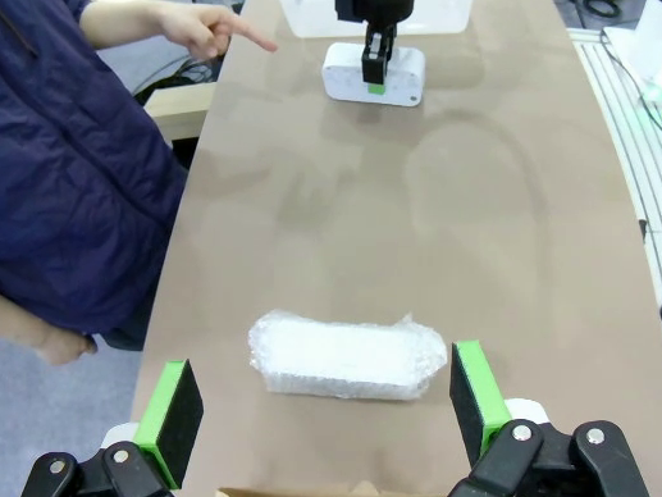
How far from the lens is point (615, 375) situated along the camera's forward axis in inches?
16.60

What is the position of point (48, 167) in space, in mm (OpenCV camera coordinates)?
(-322, -91, 456)

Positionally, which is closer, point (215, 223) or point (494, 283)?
point (494, 283)

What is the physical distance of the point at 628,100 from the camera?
0.764 m

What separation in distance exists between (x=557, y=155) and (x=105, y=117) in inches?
23.79

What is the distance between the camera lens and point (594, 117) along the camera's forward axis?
0.585 meters

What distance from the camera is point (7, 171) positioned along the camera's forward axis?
409mm

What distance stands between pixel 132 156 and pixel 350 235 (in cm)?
32.7

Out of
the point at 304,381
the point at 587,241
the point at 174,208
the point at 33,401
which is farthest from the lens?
the point at 33,401

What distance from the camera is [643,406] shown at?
0.400 meters

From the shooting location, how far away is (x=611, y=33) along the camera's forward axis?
2.785ft

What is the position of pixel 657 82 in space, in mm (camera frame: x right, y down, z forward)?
(675, -333, 746)

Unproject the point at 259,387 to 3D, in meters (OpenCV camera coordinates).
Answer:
(-0.074, 0.146, 0.469)

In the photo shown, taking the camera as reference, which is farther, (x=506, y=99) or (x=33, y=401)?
(x=33, y=401)

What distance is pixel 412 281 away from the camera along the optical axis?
1.659 feet

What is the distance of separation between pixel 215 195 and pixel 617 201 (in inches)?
20.68

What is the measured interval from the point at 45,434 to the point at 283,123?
150.9cm

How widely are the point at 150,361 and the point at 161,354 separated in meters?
0.017

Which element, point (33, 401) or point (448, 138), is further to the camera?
point (33, 401)

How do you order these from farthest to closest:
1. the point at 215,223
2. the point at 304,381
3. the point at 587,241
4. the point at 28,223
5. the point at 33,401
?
the point at 33,401
the point at 215,223
the point at 587,241
the point at 28,223
the point at 304,381

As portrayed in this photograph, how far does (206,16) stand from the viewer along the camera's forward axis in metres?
0.541

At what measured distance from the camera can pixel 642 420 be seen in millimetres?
393

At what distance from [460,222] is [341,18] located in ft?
0.926
